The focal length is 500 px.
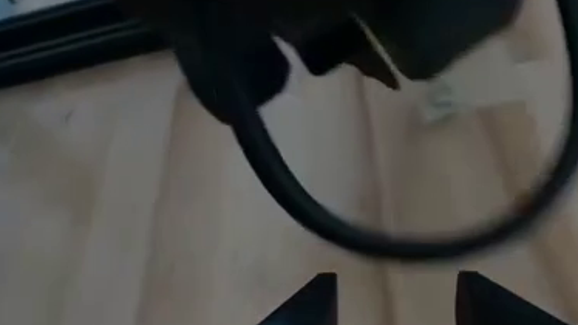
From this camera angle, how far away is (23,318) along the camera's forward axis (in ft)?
0.970

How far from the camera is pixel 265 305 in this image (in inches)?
10.01

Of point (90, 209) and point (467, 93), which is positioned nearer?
point (467, 93)

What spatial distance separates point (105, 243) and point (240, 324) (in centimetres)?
10.9

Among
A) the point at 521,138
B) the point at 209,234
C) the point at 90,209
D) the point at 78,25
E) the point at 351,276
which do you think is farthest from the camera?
the point at 78,25

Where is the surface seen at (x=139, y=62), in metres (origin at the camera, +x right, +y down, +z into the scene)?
(-0.118, -0.079, 0.428)

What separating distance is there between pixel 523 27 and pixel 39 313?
1.134ft

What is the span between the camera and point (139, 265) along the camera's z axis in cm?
29.5

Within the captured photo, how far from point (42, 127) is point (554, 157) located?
36.2 cm

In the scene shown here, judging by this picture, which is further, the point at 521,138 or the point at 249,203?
the point at 249,203

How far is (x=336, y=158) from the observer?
30.2cm

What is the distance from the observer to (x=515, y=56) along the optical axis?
31.2 cm

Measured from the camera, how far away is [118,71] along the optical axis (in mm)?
429

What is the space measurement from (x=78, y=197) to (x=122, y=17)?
0.551 feet

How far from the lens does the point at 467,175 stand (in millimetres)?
266

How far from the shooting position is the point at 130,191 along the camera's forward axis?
1.102ft

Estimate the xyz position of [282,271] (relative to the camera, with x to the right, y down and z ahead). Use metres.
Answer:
(-0.003, 0.058, 0.264)

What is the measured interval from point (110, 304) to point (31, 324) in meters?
0.048

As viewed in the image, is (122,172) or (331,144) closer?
(331,144)

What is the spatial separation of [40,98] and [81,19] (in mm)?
74

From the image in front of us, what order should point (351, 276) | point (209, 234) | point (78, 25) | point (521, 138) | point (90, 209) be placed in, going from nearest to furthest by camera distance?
point (351, 276) < point (521, 138) < point (209, 234) < point (90, 209) < point (78, 25)

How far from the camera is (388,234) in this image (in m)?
0.259

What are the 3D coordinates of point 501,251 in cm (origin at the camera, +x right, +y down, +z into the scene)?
(10.4, 4.3, 23.3)
